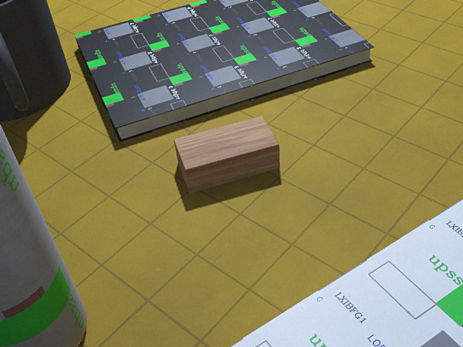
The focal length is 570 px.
pixel column 298, row 79 depth estimate (inches) = 17.1
estimated depth of the block at pixel column 227, row 154 (inches) = 14.0
pixel column 425, row 335 camera range (inches) = 9.9
pixel column 241, row 57 depth (from camera) (inches) = 17.6
